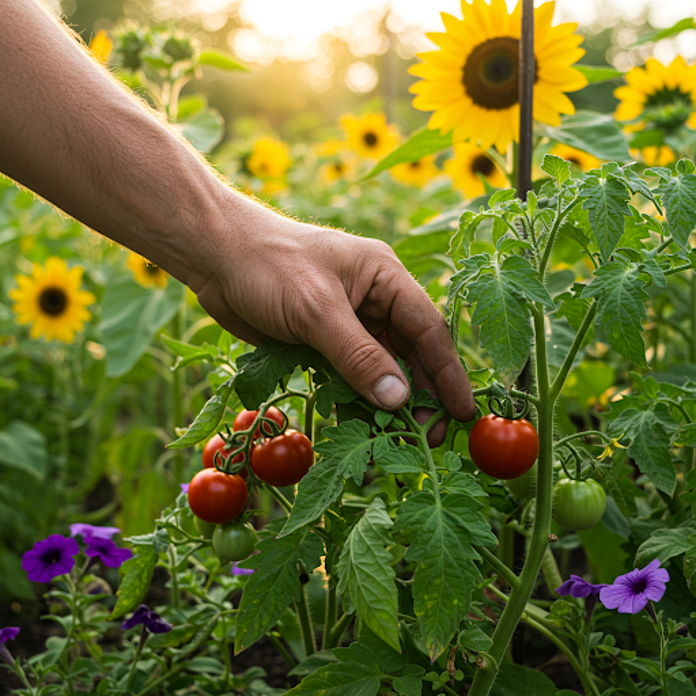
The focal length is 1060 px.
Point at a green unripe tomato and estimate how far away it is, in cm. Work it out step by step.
Position in the image: (578, 503)
Endpoints: (552, 510), (605, 498)
Size in the image = √((605 − 552)² + (510 − 498)²) = 54 px
Real size ≈ 3.3 cm
Distance from the camera = focal length × real size ÷ size in the image = 1060 × 3.3 ÷ 54 = 64.8 cm
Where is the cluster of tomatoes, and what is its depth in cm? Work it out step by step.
Position in the image: (233, 487)
Endpoints: (205, 536), (284, 416)
Size in the image = √((284 − 205)² + (536 − 416)²) = 144 px
Real size ≈ 9.1 cm
Distance from the camera = focal length × real size ÷ size in the image = 1060 × 9.1 ÷ 144 = 67.0 cm
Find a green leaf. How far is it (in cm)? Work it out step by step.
Position in the image: (442, 560)
Endpoints: (437, 657), (445, 495)
Size in the image = √((445 − 437)² + (657 − 495)²) = 162 px
Real size ≈ 8.3 cm
Distance from the camera = focal length × real size ÷ size in the image = 1060 × 8.3 ÷ 162 = 54.3 cm
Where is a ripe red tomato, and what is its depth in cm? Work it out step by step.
Position in the image: (503, 446)
Endpoints: (469, 439), (537, 453)
Size in the image = √((537 − 469)² + (453 − 439)²) = 69 px
Real size ≈ 4.0 cm
Distance from the camera = focal length × real size ÷ size in the image = 1060 × 4.0 ÷ 69 = 61.4 cm
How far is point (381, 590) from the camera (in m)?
0.541
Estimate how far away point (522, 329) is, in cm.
56.2
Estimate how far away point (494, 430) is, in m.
0.608
